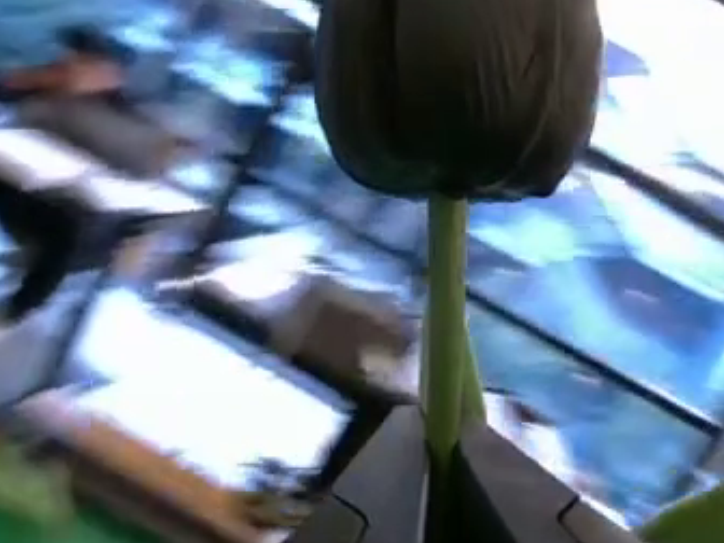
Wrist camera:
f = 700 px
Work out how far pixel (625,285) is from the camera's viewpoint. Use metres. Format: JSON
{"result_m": 3.338}

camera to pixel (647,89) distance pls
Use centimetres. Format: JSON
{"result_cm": 321.5}

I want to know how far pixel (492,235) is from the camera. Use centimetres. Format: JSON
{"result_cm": 346.6}

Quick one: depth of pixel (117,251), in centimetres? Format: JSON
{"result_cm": 237.0}

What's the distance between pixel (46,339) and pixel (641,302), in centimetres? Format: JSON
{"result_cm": 260.5}

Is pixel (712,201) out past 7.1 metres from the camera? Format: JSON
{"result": false}

